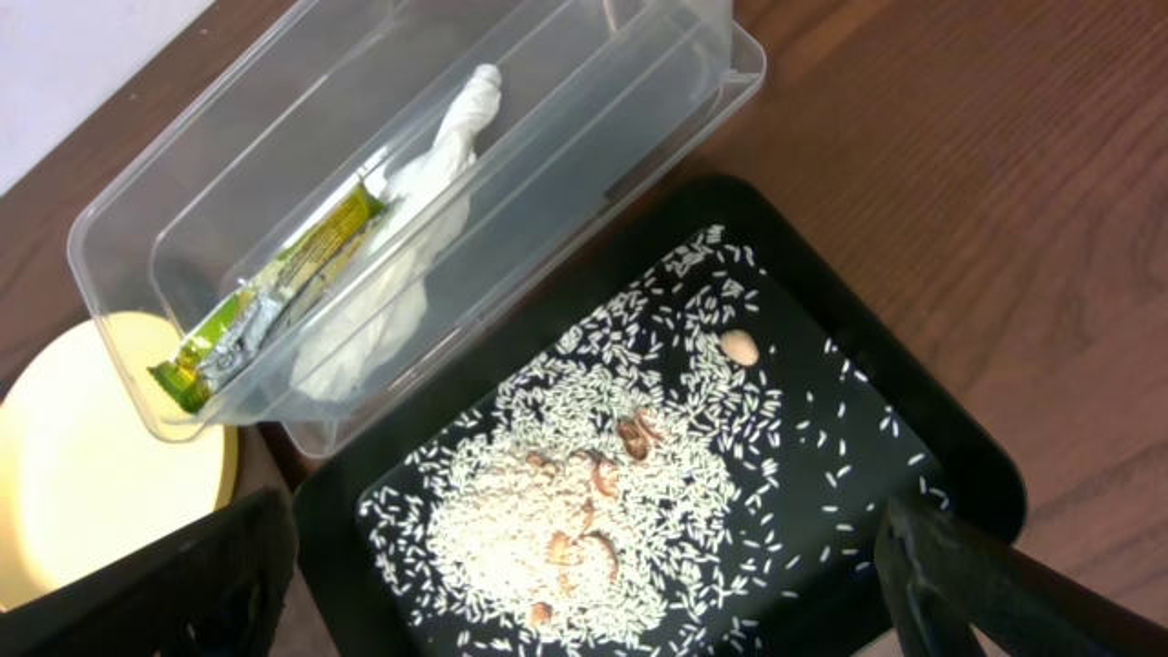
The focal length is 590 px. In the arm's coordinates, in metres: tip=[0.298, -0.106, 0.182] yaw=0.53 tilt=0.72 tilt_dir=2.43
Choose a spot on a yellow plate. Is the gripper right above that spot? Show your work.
Yellow plate: at (103, 486)
Spot straight below the gripper: (691, 499)
Error right in the picture ≈ -0.351 m
Error up in the picture ≈ 0.000 m
Picture right, in the arm's axes = (cos(yaw), sin(yaw)) = (cos(0.53), sin(0.53)) = (0.863, 0.506)
Picture up, in the arm's axes = (-sin(yaw), cos(yaw)) = (-0.506, 0.863)
Move = error right × picture right + error up × picture up = -0.351 × (0.863, 0.506) + 0.000 × (-0.506, 0.863) = (-0.303, -0.178) m
New position = tip + move = (0.298, -0.106) + (-0.303, -0.178) = (-0.005, -0.284) m
Distance to move = √((-0.303)² + (-0.178)²) = 0.351 m
Lined up (within 0.02 m)? 0.351 ≥ 0.02, so no
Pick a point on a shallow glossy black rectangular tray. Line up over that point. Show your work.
Shallow glossy black rectangular tray: at (825, 623)
Spot straight below the gripper: (691, 499)
Error right in the picture ≈ 0.054 m
Error up in the picture ≈ -0.049 m
Picture right, in the arm's axes = (cos(yaw), sin(yaw)) = (cos(0.53), sin(0.53)) = (0.863, 0.506)
Picture up, in the arm's axes = (-sin(yaw), cos(yaw)) = (-0.506, 0.863)
Move = error right × picture right + error up × picture up = 0.054 × (0.863, 0.506) + (-0.049) × (-0.506, 0.863) = (0.071, -0.015) m
New position = tip + move = (0.298, -0.106) + (0.071, -0.015) = (0.369, -0.121) m
Distance to move = √(0.071² + (-0.015)²) = 0.073 m
Lined up to begin with (within 0.02 m)? 0.073 ≥ 0.02, so no
